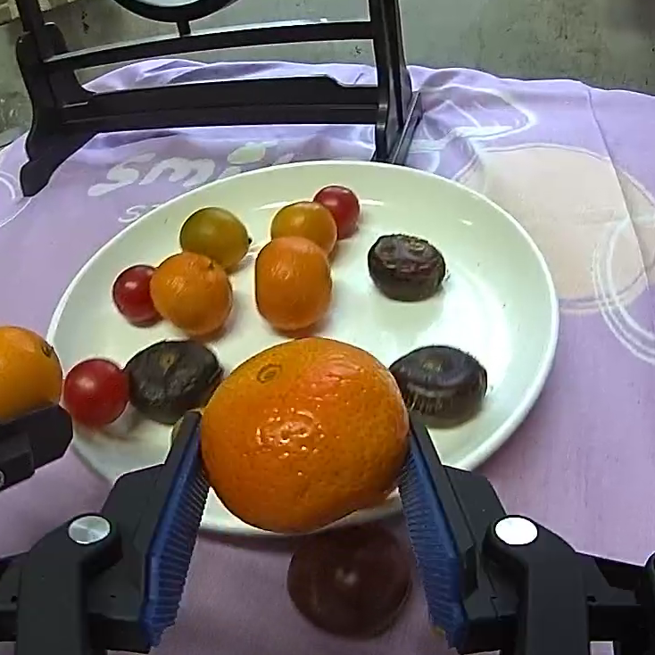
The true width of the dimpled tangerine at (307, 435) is 4.2 cm.
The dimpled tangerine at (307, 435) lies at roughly 9.7 cm from the camera.
